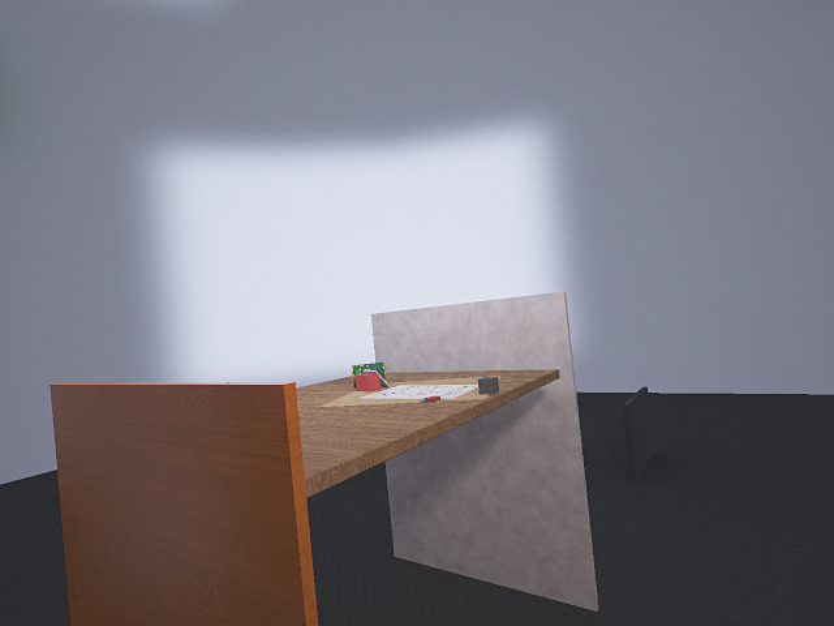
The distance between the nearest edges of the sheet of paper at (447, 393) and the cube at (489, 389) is 5.1 centimetres.
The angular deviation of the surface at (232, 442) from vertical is 0°.
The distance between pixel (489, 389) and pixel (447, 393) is 13.2 centimetres.
